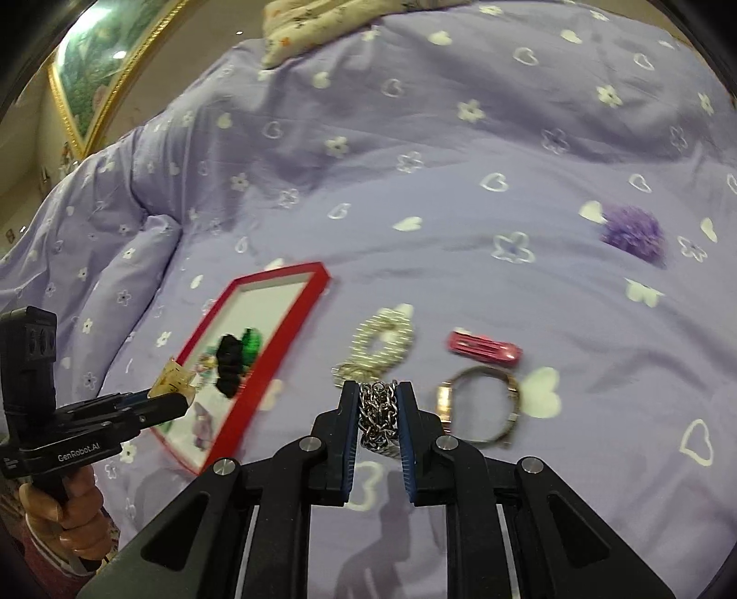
<question>I'd like to know which is nearer the camera: pixel (611, 354) or pixel (414, 272).</question>
<answer>pixel (611, 354)</answer>
<question>How much greater is the camera distance to pixel (361, 116) than to pixel (311, 385)? Round it.</question>
<answer>16 cm</answer>
<question>pixel (431, 80) further than 15 cm from cam
Yes or no?</question>
<answer>yes</answer>
<question>What's the as-the-crow-flies distance from pixel (355, 104) to pixel (311, 385)? Round it.</question>
<answer>48 cm</answer>
<question>In this picture, how far from the camera is pixel (355, 104)? Round it.</question>
<answer>41 cm</answer>
<question>How far into the scene is pixel (488, 394), counting from the camera? Round it.</question>
<answer>19 cm</answer>
<question>Give an estimate of the distance between pixel (611, 354) and pixel (431, 80). Round it.</question>
<answer>47 cm</answer>
